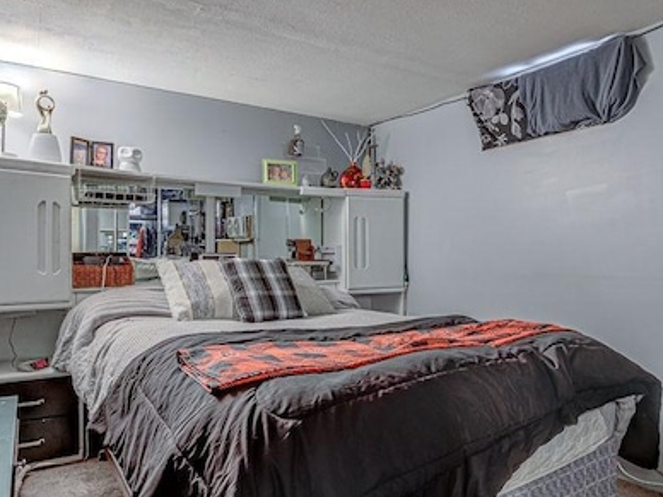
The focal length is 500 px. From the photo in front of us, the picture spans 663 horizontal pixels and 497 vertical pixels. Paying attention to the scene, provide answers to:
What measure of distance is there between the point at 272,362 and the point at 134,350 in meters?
0.75

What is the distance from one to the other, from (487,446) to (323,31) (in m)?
2.05

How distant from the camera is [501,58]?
281 centimetres

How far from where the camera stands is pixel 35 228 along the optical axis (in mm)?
2689

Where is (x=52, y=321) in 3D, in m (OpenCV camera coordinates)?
(-1.68, 0.44, 3.04)

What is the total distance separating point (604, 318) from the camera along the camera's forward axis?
262 cm

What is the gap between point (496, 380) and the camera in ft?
4.69

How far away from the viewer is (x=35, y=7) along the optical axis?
7.56ft

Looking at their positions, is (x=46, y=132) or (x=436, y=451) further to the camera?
(x=46, y=132)

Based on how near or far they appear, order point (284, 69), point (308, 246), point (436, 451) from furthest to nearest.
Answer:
point (308, 246) > point (284, 69) > point (436, 451)

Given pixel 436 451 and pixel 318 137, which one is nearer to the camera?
pixel 436 451

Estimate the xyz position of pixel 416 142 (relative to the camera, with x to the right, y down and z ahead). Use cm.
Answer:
(65, -81, 389)

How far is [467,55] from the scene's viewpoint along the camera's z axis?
9.08 feet

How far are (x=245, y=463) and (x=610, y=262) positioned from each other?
2292 millimetres

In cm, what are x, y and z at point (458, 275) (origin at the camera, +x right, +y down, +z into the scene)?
(89, 19, 350)

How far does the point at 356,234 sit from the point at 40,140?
2.07m

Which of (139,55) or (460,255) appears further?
(460,255)

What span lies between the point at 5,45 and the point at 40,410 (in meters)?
1.93

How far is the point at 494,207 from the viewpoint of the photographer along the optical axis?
128 inches

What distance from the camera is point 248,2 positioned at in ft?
7.36

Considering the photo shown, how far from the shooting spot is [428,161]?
3.78 meters

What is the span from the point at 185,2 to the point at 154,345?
1487 mm

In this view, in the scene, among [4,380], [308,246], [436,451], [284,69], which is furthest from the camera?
[308,246]
